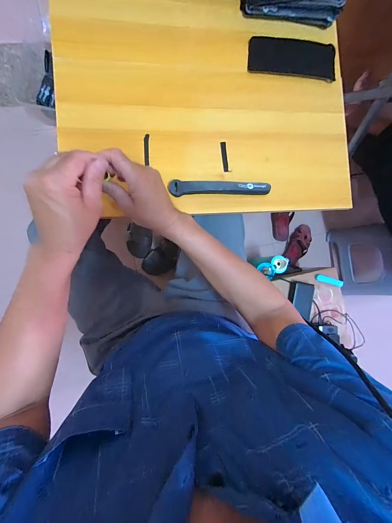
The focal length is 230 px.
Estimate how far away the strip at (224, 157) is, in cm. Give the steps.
Edges: (222, 141), (226, 172)
Physical size ≈ 6.4 cm
Size in the image = √((226 - 222)² + (172 - 141)²) = 31 px
Distance from the camera = focal length · physical size / size in the image = 230 · 6.4 / 31 = 47.5 cm
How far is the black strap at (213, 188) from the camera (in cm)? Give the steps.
Edges: (168, 188), (271, 188)
Physical size ≈ 20.2 cm
Size in the image = 271 - 168 = 103 px
Distance from the camera = focal length · physical size / size in the image = 230 · 20.2 / 103 = 45.1 cm
